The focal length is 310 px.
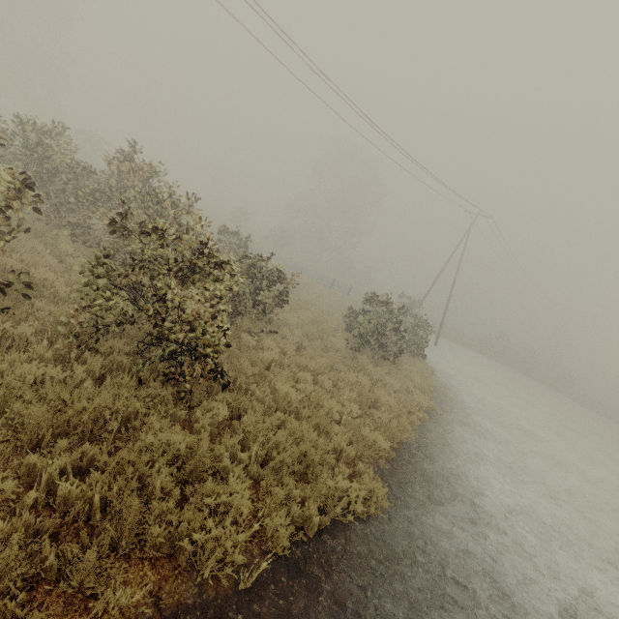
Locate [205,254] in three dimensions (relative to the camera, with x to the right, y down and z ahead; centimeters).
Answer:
(-182, -96, 541)

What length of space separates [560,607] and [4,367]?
10.2 meters

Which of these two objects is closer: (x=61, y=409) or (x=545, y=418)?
(x=61, y=409)

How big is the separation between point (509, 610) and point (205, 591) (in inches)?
198

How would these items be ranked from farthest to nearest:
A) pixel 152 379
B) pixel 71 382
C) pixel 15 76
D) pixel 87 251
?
pixel 15 76
pixel 87 251
pixel 152 379
pixel 71 382

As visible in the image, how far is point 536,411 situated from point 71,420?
91.3 ft

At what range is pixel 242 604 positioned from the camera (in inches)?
132

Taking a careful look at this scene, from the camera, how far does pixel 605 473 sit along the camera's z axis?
53.0 feet

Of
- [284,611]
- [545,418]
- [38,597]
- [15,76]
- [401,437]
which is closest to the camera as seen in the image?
[38,597]

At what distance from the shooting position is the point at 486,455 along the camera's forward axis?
34.3 feet

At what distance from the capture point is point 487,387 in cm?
2242

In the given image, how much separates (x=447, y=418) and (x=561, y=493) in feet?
13.6

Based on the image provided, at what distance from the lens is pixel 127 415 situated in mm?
4691

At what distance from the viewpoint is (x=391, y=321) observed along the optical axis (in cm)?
1252

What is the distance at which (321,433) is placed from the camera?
6332mm

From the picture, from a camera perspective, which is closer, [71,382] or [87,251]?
[71,382]

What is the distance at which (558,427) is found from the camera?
2109 centimetres

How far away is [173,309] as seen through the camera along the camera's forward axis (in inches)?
237

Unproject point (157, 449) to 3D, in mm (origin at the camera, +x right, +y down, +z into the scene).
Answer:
(-2019, 1852, 4102)

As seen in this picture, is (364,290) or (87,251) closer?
(87,251)

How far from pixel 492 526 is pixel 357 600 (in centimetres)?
466
